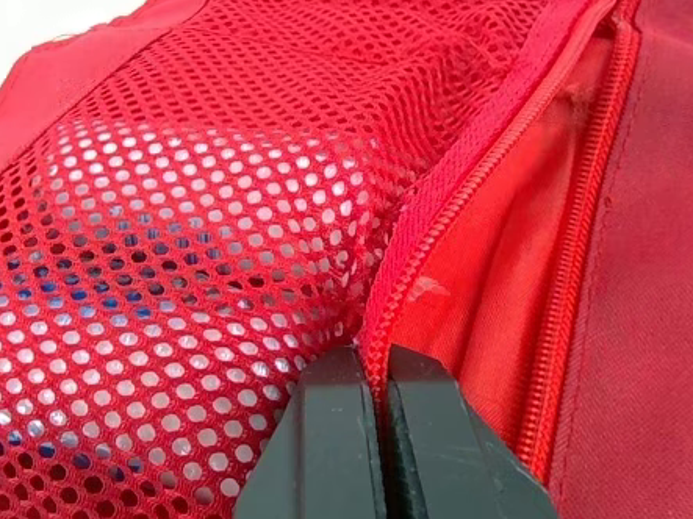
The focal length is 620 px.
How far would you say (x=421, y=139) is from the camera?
0.125 m

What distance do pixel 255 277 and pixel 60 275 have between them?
0.109 ft

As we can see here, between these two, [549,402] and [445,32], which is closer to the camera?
[549,402]

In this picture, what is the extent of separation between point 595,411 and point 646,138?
0.068m

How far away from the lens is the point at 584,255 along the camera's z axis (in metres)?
0.118

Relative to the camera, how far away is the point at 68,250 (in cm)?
10.3

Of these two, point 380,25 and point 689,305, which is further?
point 380,25

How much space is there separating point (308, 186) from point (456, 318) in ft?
0.116

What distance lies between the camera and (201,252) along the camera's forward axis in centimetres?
10.3

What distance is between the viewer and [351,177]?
0.363ft

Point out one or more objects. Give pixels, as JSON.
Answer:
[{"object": "mesh pocket", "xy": [166, 241]}]

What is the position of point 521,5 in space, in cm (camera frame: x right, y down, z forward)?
(4.2, -6.1, 15.5)

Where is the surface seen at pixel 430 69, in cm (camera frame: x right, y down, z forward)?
(1.8, -4.1, 13.8)

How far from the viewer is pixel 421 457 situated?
6.3cm

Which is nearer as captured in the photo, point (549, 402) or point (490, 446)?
point (490, 446)

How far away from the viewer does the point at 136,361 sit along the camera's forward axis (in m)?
0.091

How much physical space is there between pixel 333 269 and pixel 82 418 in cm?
4.6

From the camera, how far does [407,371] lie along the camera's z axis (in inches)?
3.20
